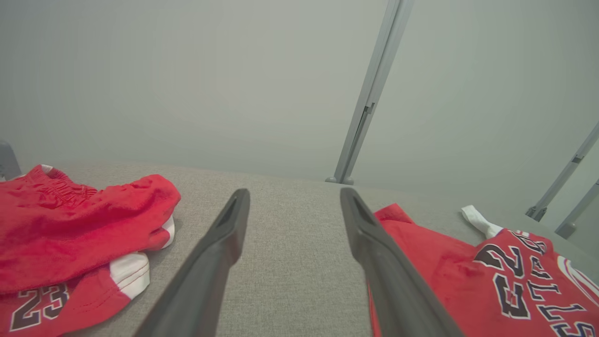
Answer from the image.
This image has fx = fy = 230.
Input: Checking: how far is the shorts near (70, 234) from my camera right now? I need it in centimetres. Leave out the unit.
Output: 18.1
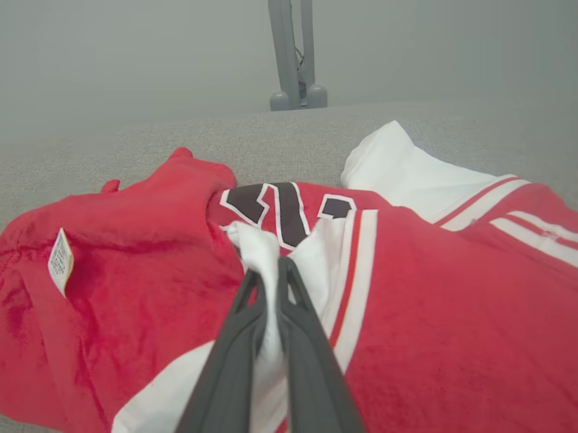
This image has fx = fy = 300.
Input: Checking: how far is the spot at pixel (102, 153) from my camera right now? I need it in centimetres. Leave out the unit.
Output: 31.7
